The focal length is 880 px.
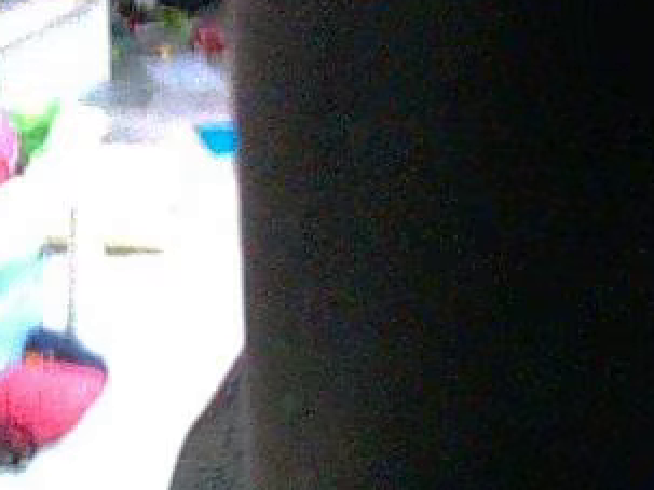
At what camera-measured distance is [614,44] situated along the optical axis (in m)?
0.060

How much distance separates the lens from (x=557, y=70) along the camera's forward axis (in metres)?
0.061

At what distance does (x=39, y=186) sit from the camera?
113.9 centimetres

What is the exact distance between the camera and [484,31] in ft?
0.200

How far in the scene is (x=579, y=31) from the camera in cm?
6.0

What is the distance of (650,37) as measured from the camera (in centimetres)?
6.0

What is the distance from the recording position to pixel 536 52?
0.061 meters
